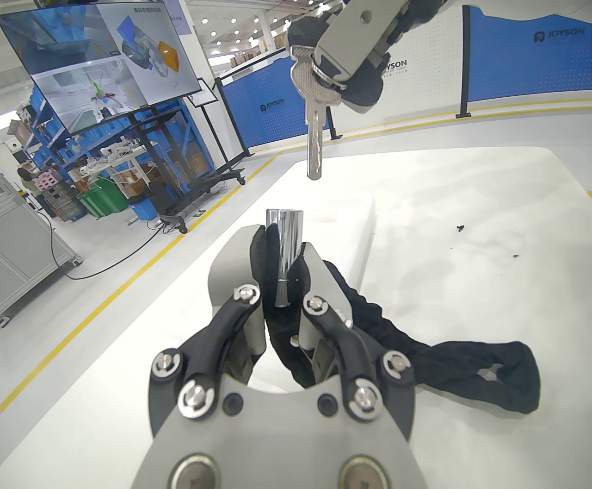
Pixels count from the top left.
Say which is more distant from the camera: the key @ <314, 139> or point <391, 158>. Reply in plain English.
Point <391, 158> is farther.
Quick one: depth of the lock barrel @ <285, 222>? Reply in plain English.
Approximately 11.4 cm.
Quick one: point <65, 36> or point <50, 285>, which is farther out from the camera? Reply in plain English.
My answer is point <50, 285>.
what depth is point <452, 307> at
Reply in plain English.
About 22.4 cm from the camera.
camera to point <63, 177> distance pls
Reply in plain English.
Roughly 396.3 cm.
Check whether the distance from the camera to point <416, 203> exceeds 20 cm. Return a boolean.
true
